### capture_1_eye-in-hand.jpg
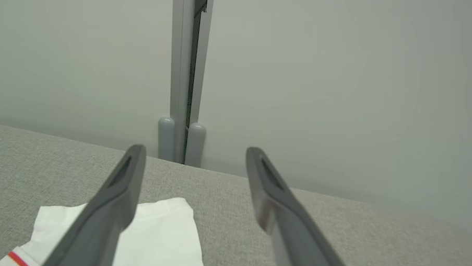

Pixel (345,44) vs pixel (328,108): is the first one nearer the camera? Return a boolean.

true

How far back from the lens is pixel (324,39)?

0.426 m

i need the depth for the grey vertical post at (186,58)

0.472 m

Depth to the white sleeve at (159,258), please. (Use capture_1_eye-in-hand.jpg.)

0.188 m

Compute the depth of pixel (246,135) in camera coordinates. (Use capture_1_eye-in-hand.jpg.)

0.551 m

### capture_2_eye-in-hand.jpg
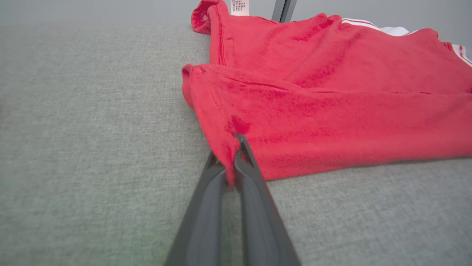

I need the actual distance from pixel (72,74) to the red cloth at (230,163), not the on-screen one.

0.156 m

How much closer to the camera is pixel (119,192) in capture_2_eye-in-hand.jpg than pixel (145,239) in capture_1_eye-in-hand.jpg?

0.108 m

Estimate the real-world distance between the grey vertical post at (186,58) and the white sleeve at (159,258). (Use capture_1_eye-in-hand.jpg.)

0.372 m

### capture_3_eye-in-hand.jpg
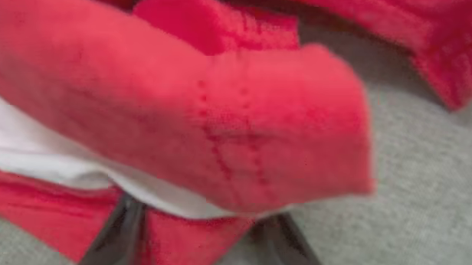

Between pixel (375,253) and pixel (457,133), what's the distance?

0.044 m

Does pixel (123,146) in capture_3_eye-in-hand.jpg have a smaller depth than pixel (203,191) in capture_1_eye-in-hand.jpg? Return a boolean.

true

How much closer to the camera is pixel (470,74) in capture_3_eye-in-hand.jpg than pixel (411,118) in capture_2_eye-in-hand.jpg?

0.029 m

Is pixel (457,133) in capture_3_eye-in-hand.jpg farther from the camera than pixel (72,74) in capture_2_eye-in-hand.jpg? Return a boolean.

false

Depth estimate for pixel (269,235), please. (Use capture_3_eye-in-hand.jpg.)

0.085 m

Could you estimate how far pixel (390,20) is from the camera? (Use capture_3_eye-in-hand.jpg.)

0.105 m

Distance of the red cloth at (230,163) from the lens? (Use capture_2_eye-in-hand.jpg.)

0.085 m

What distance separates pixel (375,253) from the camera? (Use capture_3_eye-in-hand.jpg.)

0.087 m

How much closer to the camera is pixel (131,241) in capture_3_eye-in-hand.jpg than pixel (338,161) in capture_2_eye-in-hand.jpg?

0.026 m

